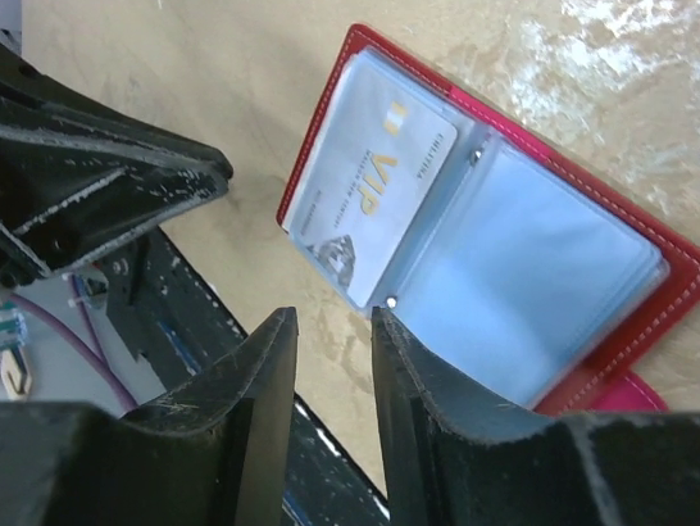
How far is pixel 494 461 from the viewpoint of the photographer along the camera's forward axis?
4.3 centimetres

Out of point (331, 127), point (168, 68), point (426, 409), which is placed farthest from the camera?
point (168, 68)

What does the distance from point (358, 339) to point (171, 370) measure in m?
0.20

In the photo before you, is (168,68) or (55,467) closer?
(55,467)

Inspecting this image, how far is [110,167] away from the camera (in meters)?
0.18

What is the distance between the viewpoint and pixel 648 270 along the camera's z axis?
140 mm

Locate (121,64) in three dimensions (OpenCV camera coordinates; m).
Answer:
(-0.169, -0.146, 0.363)

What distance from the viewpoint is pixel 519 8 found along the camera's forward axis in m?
0.16

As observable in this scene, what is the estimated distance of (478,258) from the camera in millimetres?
176

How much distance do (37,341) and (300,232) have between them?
0.58m

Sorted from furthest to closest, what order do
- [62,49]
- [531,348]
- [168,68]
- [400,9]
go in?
[62,49]
[168,68]
[400,9]
[531,348]

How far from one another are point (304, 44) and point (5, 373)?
747 mm

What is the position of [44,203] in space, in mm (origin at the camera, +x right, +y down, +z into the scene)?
(-113, -22, 182)

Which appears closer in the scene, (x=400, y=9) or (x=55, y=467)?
(x=55, y=467)

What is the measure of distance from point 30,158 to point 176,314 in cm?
20.3

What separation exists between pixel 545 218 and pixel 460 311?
0.05 meters

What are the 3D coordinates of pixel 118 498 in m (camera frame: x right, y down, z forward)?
(-0.017, 0.018, 0.037)

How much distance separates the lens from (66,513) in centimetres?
3.0

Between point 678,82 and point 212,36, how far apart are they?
23.2 cm

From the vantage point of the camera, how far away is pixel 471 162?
17.1 cm

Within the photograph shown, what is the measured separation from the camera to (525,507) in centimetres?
3.7

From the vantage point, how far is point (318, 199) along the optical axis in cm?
22.5

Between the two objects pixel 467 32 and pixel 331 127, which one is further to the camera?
pixel 331 127
